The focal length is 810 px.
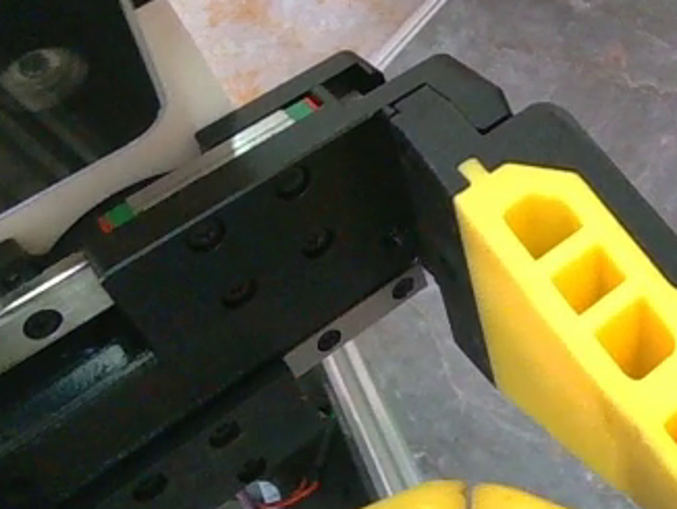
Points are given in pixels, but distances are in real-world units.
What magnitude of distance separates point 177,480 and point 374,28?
64.4cm

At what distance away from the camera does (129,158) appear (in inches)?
5.85

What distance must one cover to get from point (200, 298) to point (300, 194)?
0.079ft

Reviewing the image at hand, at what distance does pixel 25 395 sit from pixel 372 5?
64.3 cm

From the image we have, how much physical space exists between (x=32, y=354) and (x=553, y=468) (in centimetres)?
37.8

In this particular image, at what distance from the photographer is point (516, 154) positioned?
0.427 feet

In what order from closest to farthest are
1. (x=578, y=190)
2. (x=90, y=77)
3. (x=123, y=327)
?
1. (x=90, y=77)
2. (x=578, y=190)
3. (x=123, y=327)

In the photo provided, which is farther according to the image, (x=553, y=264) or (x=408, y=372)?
(x=408, y=372)

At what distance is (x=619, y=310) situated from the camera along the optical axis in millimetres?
117

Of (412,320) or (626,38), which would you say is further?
(412,320)

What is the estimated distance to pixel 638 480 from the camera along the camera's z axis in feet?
0.392

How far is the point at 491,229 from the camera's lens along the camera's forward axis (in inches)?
4.90

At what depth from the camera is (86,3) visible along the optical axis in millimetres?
94

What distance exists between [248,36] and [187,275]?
0.615 m

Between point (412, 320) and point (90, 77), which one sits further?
point (412, 320)

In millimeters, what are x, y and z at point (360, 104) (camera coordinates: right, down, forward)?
(4, -26, 143)

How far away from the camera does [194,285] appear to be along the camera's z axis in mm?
140

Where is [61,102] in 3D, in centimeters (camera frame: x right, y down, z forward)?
(-3.3, -1.8, 10.4)

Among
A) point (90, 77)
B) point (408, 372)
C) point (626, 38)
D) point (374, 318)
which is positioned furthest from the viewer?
point (408, 372)

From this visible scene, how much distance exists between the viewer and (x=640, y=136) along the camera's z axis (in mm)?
483

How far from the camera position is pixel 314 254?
0.151 metres

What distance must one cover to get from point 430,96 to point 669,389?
2.49 inches

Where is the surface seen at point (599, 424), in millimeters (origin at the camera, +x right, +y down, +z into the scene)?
(40, 27, 123)
